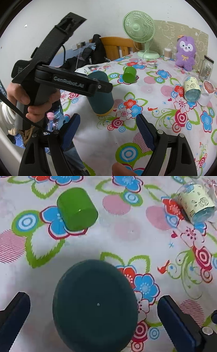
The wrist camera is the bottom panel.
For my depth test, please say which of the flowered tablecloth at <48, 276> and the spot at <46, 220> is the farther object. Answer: spot at <46, 220>
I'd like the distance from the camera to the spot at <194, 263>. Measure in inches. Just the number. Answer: 10.1
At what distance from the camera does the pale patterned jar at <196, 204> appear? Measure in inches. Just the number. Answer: 10.5
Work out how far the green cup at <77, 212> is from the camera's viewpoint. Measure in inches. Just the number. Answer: 8.0
